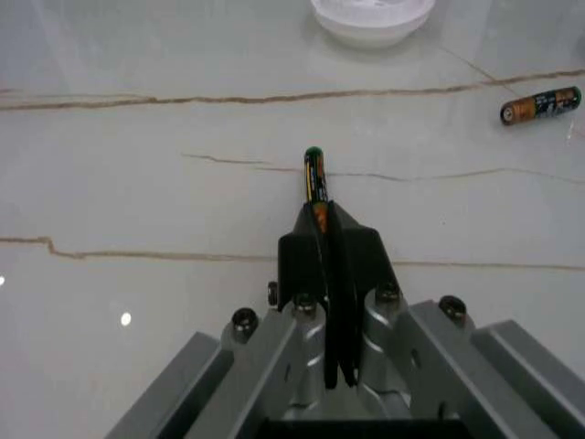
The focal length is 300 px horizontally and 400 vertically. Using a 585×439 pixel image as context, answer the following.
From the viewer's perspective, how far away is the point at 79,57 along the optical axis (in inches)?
7.99

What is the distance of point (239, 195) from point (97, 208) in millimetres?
66

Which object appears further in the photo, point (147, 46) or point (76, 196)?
point (147, 46)

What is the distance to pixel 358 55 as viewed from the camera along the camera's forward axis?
18.9cm

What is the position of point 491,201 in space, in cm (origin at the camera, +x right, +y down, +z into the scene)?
(8.4, -0.6, 12.3)

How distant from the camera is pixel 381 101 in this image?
0.534 feet

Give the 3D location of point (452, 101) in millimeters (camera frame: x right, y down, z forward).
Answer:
(88, -48, 159)

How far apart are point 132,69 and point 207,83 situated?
5.6cm

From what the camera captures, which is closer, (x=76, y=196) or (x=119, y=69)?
(x=76, y=196)

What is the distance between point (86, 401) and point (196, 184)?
0.076 m

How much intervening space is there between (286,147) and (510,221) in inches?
3.87

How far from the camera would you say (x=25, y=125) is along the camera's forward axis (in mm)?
164

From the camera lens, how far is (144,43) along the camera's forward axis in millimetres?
210

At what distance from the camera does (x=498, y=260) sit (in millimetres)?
113

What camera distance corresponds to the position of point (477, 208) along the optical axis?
0.399 feet

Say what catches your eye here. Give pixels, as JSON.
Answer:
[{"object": "battery", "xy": [314, 175]}]

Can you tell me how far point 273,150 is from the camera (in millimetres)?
145

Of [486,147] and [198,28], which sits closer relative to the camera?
[486,147]
